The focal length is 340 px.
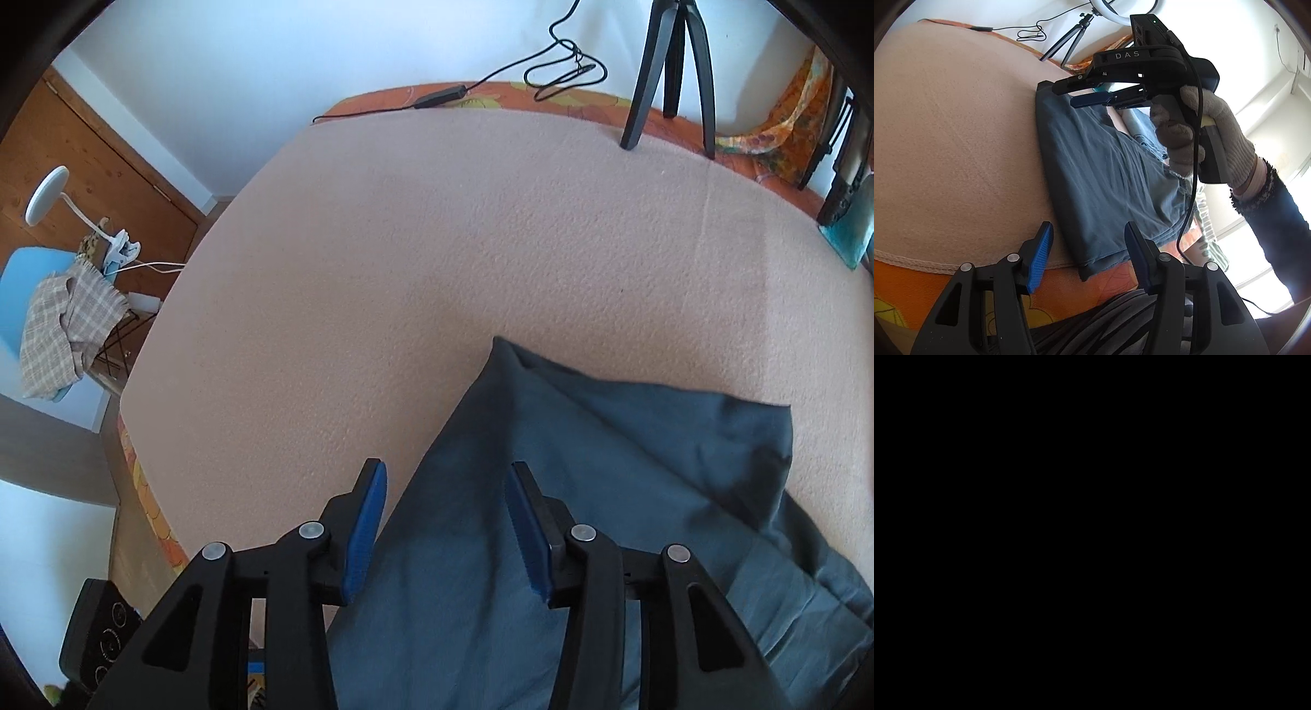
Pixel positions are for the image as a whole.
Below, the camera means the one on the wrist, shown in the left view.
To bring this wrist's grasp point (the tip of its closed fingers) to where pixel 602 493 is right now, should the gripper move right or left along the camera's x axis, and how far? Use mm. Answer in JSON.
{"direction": "right", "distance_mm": 66}

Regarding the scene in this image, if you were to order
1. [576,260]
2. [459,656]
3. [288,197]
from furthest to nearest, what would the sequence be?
1. [288,197]
2. [576,260]
3. [459,656]

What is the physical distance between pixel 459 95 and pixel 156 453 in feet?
1.676

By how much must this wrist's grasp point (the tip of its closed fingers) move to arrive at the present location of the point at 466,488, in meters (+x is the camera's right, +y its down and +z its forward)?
(0.011, 0.015, 0.022)

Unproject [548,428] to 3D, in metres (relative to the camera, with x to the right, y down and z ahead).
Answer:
(0.049, 0.023, 0.146)

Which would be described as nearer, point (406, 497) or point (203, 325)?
point (406, 497)

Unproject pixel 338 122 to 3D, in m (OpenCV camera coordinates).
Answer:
(-0.147, -0.366, 0.363)

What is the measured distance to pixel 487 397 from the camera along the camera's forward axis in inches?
6.54

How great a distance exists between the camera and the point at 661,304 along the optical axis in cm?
16.4

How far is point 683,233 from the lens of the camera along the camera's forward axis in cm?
17.1

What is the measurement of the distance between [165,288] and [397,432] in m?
1.550

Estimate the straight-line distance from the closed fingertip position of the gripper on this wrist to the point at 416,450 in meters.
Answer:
0.050

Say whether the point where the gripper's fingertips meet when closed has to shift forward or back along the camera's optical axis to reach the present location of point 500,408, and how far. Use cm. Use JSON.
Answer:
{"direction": "forward", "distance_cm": 3.1}

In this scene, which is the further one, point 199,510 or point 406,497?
point 199,510

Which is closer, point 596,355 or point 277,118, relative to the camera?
point 596,355

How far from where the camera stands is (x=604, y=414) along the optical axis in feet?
0.485

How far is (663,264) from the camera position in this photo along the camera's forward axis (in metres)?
0.170

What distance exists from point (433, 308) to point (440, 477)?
4.03 inches

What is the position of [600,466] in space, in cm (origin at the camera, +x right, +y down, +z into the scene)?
(6.8, 3.8, 12.9)

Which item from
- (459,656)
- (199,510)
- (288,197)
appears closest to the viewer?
(459,656)

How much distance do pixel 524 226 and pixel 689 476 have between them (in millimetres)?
181

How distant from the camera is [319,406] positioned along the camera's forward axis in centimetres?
20.4

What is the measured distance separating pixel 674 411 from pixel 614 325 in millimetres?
59

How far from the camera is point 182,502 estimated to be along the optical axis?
0.219 meters

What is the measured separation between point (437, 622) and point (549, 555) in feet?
0.332

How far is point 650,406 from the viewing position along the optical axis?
0.465 ft

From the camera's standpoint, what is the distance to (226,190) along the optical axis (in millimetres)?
1094
